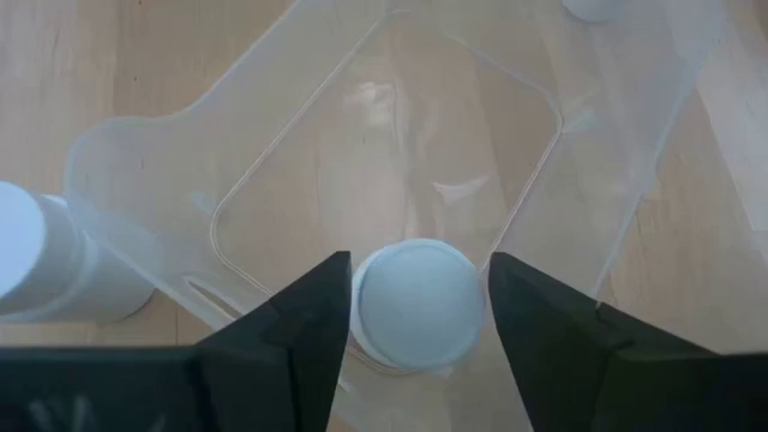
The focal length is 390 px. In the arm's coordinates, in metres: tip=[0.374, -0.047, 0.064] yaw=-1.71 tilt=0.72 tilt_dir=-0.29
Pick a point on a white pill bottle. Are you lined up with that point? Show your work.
White pill bottle: at (418, 299)
Where the gripper would land if it went straight down: (421, 282)
Offset right in the image ≈ -0.001 m
Offset up in the image ≈ -0.005 m
Image right, in the arm's axes = (cos(yaw), sin(yaw)) = (cos(-1.71), sin(-1.71)) = (-0.139, -0.990)
Image up, in the arm's axes = (-sin(yaw), cos(yaw)) = (0.990, -0.139)
Move = offset right × image right + offset up × image up = -0.001 × (-0.139, -0.990) + (-0.005) × (0.990, -0.139) = (-0.005, 0.002) m
Goal = tip + move = (0.374, -0.047) + (-0.005, 0.002) = (0.369, -0.045) m
Length of the move = √((-0.005)² + 0.002²) = 0.005 m
Lined up (within 0.02 m)? 0.005 < 0.02, so yes
